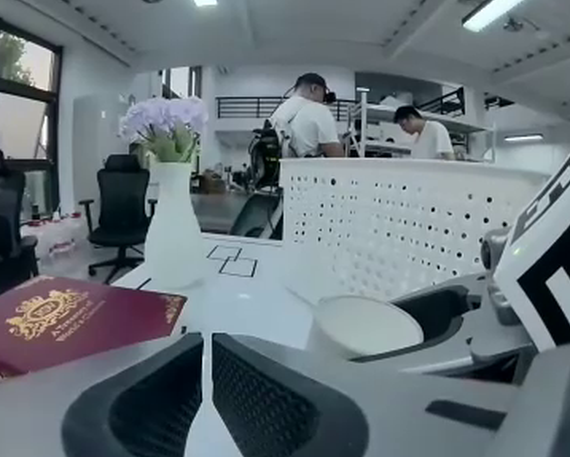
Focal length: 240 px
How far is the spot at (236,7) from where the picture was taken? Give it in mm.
Estimated at 1844 mm.

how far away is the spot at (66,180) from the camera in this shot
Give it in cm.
Around 197.0 cm.

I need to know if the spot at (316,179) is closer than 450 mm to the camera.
Yes

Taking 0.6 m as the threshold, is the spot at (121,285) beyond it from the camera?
No

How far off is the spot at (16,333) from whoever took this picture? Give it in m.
It's roughly 0.117 m from the lens.

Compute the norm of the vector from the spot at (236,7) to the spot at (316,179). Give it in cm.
~263.6 cm

